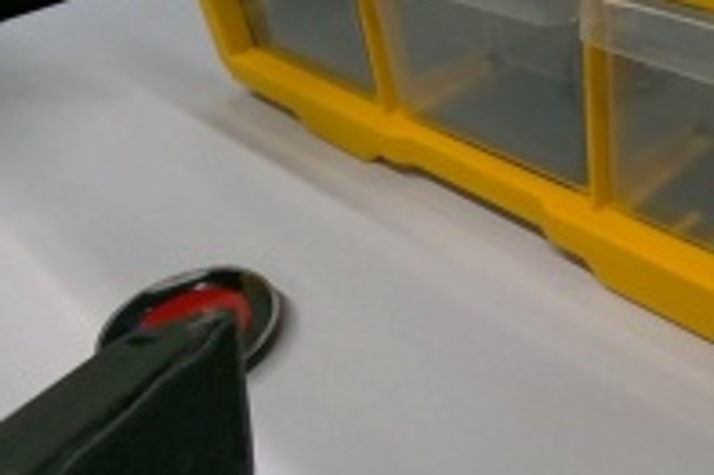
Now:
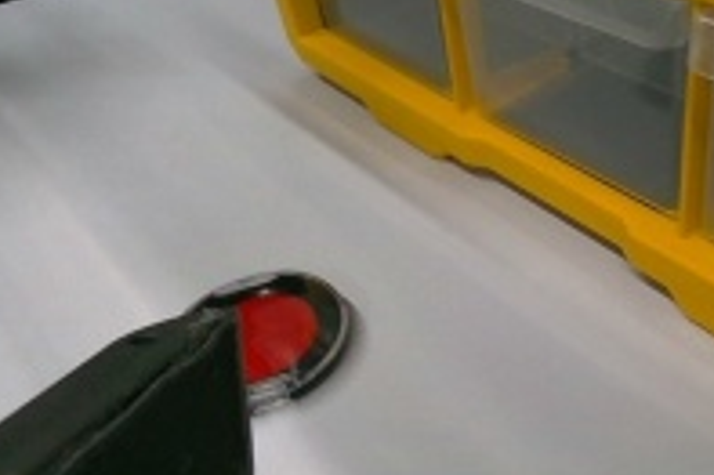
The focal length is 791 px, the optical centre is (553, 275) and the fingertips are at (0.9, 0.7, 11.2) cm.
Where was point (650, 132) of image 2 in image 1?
[567, 121]
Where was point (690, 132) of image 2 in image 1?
[591, 105]
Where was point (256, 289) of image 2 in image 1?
[190, 285]
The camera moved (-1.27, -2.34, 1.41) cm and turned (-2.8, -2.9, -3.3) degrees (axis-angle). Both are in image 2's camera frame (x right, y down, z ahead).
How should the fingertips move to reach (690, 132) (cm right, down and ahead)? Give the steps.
Match in image 1: (591, 105)
Lens distortion: small
Corrected for the turn = (591, 105) rotated by (2.8, 2.9, 3.3) degrees = (643, 67)
Parallax in y = 67 - 132 = -65 px
Pixels from centre = 67 - 275 = -208 px
Depth = (focal length × move down - pixels from centre × move ahead) / parallax = (791 × (-2.34) - (-208) × 1.41) / (-65) = (-1850.94 - (-293.28)) / (-65) = -1557.66 / (-65) = 24.0 cm
Right of the camera = (x - centre x) × depth / focal length = (690 - 553) × 24.0 / 791 = 4.2 cm
Down from the camera = (y - centre y) × depth / focal length = (132 - 275) × 24.0 / 791 = -4.3 cm
From the fingertips = (right, down, depth) - fingertips = (4.2, -4.3, 24.0) - (0.9, 0.7, 11.2) = (3.3, -5.0, 12.8) cm
Between the fingers? no
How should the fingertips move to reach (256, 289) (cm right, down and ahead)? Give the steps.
Match in image 1: (190, 285)
Lens distortion: small
Corrected for the turn = (190, 285) rotated by (2.8, 2.9, 3.3) degrees = (238, 227)
Parallax in y = 227 - 289 = -62 px
Pixels from centre = 227 - 275 = -48 px
Depth = (focal length × move down - pixels from centre × move ahead) / parallax = (791 × (-2.34) - (-48) × 1.41) / (-62) = (-1850.94 - (-67.68)) / (-62) = -1783.26 / (-62) = 28.8 cm
Right of the camera = (x - centre x) × depth / focal length = (256 - 553) × 28.8 / 791 = -10.8 cm
Down from the camera = (y - centre y) × depth / focal length = (289 - 275) × 28.8 / 791 = 0.5 cm
From the fingertips = (right, down, depth) - fingertips = (-10.8, 0.5, 28.8) - (0.9, 0.7, 11.2) = (-11.7, -0.2, 17.6) cm
Between the fingers? no
